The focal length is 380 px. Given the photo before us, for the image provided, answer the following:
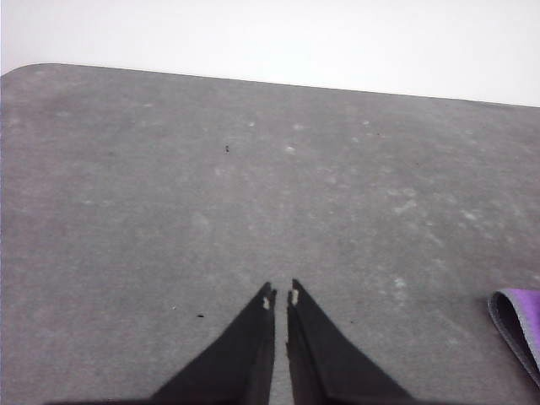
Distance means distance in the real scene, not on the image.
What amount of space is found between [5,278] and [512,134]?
687mm

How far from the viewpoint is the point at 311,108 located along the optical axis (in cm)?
61.7

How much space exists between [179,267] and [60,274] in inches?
3.13

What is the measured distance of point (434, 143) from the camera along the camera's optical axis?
55.2cm

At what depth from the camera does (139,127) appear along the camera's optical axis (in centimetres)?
47.9

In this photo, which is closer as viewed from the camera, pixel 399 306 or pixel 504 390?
pixel 504 390

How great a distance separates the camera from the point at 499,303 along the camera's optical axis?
0.278m

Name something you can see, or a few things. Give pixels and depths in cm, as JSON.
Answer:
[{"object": "cloth", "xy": [523, 317], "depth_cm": 25.3}]

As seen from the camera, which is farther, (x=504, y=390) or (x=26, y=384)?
(x=504, y=390)

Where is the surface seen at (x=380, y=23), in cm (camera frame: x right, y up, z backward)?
(17.0, 30.7, -66.1)

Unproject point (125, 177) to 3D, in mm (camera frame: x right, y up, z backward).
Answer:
(-154, 24, -381)

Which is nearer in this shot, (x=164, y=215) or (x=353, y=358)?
(x=353, y=358)

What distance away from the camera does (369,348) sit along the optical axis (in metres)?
0.247

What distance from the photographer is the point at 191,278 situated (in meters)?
0.279

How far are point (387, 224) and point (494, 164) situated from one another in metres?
0.247

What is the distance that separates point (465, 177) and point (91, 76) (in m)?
0.580

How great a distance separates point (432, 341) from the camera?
0.259 m

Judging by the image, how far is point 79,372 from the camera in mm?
211
